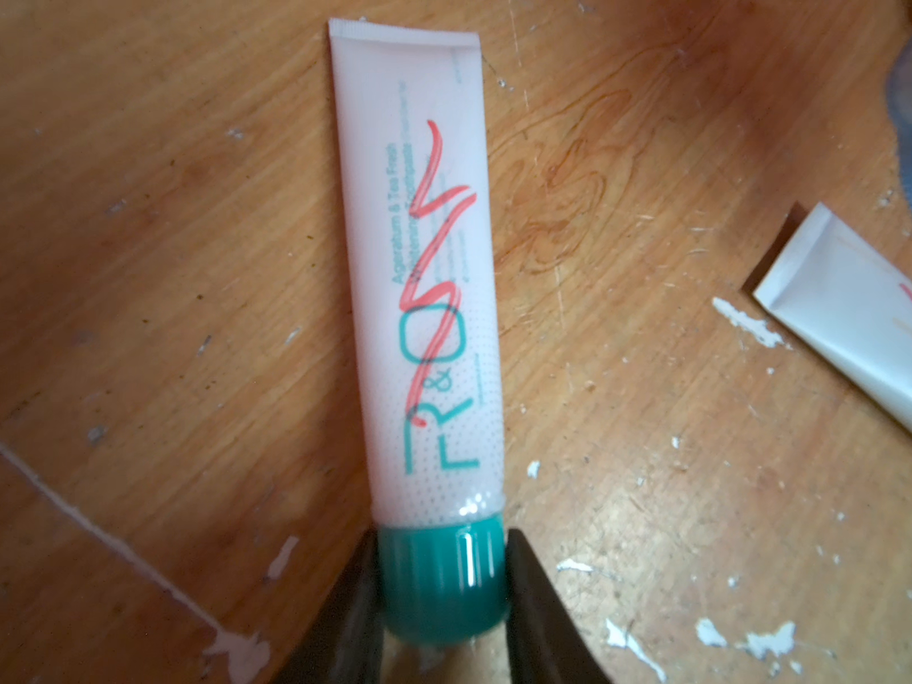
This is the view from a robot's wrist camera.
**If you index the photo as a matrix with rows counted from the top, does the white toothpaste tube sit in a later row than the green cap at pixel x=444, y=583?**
no

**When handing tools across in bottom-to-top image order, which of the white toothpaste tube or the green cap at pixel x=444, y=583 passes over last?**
the white toothpaste tube

